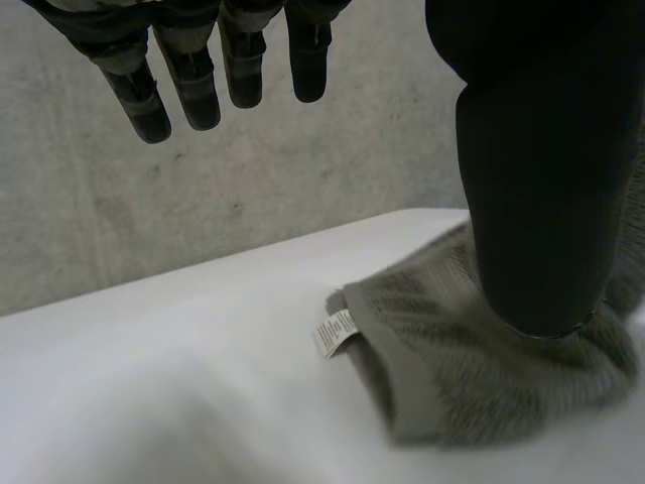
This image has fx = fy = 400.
If you stretched a string from pixel <175, 307> straight to pixel <253, 390>, how long would it be? No need to be exact.

About 8 in.

Does pixel <175, 307> or pixel <68, 120> sit farther from the camera?

Pixel <68, 120>.

dist pixel <58, 180> to pixel <303, 304>? No need to be exact.

About 14 in.

How far does the camera sit from pixel <303, 304>? No need to be exact.

About 15 in.

How far is pixel <58, 180> from me, looking through this camera? No need to be exact.

About 19 in.

Less than 30 in from the camera: is that where pixel <212, 292> is?

Yes.

What distance separates pixel <68, 120> from pixel <212, 292>? No need to be exact.

About 11 in.

